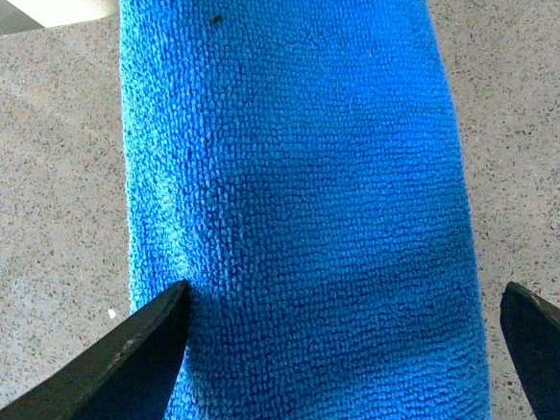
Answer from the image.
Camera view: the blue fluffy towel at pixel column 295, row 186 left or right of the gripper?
left

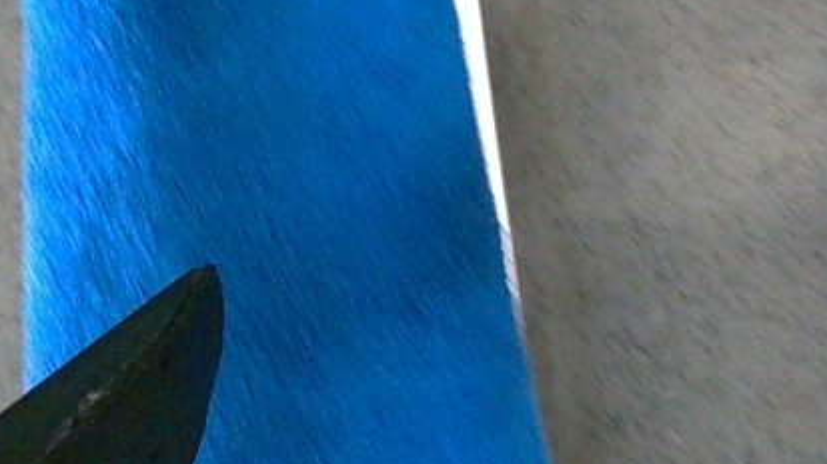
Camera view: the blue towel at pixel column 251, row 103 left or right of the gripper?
left

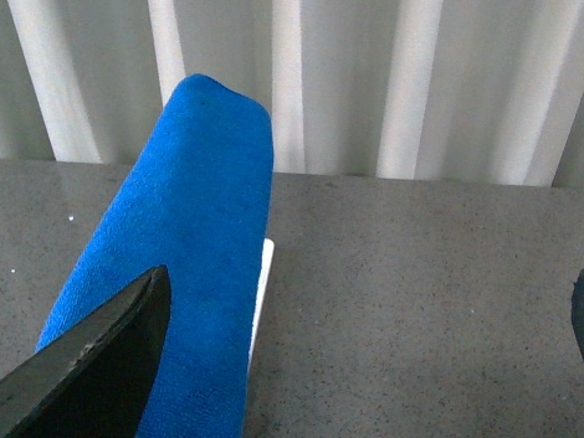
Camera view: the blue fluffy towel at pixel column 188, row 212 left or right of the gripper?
left

